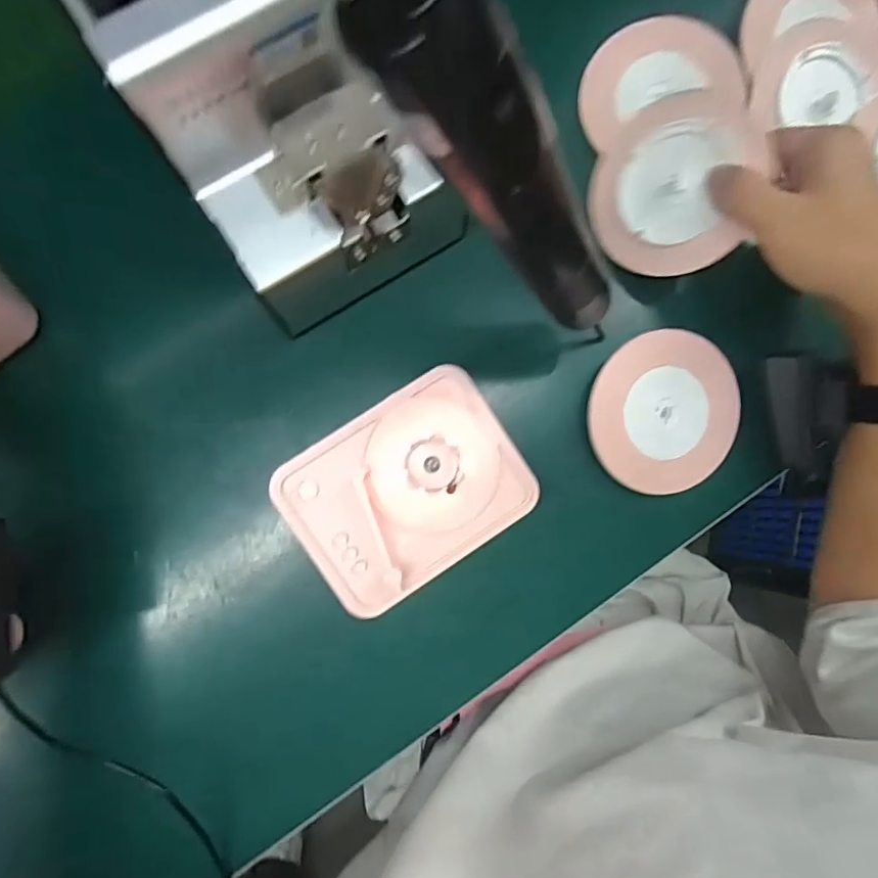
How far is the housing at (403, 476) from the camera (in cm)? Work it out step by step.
Edges: (308, 557), (504, 428)
True size ≈ 12.9 cm
Size in pixels = √((504 − 308)² + (557 − 428)²) = 235 px
Focal length ≈ 570 px
Depth = focal length × true size / size in pixels = 570 × 12.9 / 235 = 31.3 cm
